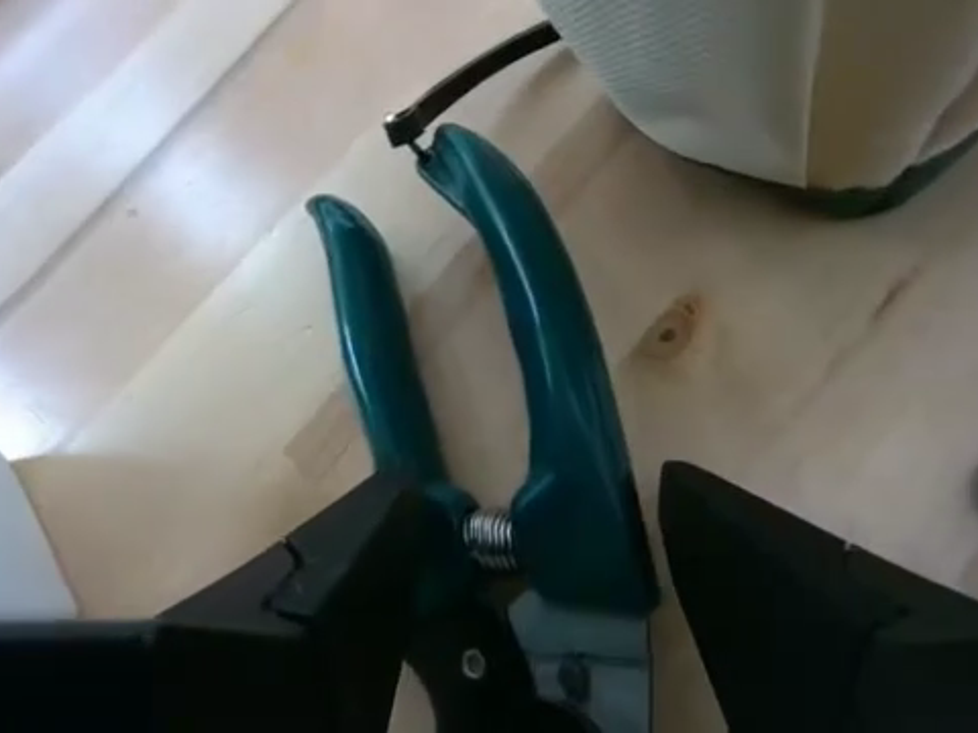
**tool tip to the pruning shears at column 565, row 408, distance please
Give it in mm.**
About 20 mm.

